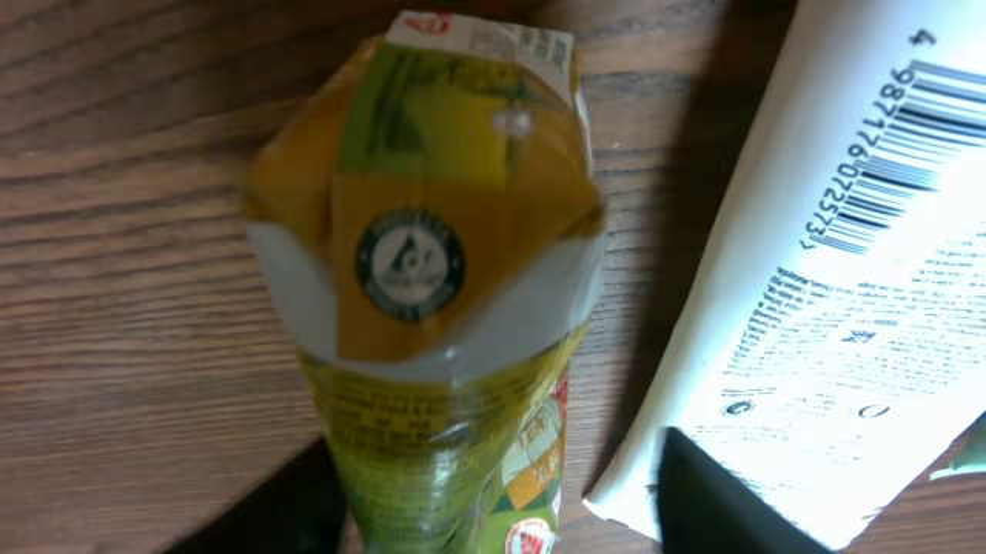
Input: Say whether the arm needs to shift left or right to align with the white tube.
Output: right
Input: The white tube - up or down from the tool axis in the wrist image?
Output: up
